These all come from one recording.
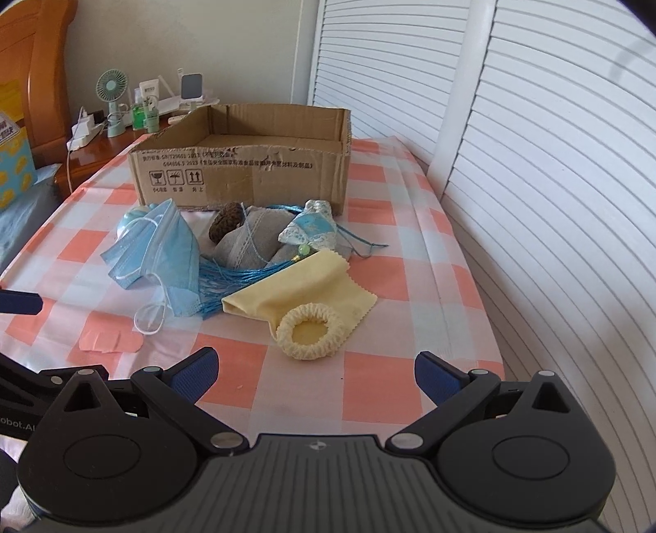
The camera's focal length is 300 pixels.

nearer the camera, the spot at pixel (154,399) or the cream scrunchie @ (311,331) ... the spot at pixel (154,399)
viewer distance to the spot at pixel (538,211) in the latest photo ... 30 cm
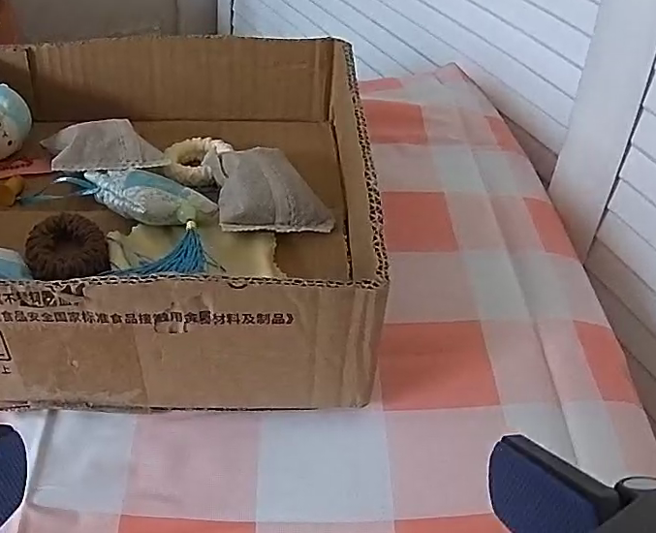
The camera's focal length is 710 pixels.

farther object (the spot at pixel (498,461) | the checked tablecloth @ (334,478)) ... the checked tablecloth @ (334,478)
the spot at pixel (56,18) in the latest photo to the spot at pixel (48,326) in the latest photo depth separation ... 73 cm
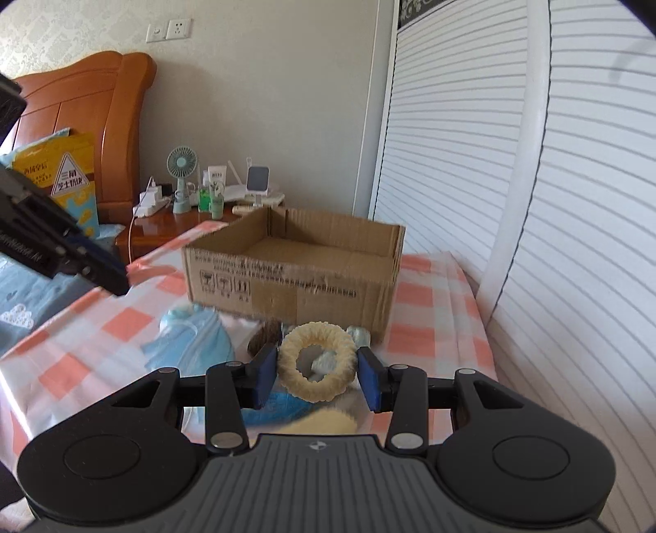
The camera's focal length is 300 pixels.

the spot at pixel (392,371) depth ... 10 cm
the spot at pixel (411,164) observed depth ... 80 cm
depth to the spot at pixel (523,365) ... 35 cm
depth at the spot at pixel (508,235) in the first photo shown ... 35 cm
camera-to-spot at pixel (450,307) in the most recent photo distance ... 41 cm
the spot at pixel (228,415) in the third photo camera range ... 7 cm
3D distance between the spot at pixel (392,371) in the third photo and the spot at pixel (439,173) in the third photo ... 68 cm
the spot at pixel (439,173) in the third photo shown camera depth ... 65 cm
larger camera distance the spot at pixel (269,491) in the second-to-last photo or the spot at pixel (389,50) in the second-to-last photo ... the spot at pixel (389,50) in the second-to-last photo
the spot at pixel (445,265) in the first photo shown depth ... 30 cm
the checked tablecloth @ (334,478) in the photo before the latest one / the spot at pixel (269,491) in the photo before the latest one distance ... 3 cm
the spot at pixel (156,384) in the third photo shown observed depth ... 8 cm
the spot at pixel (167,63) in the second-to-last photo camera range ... 46 cm
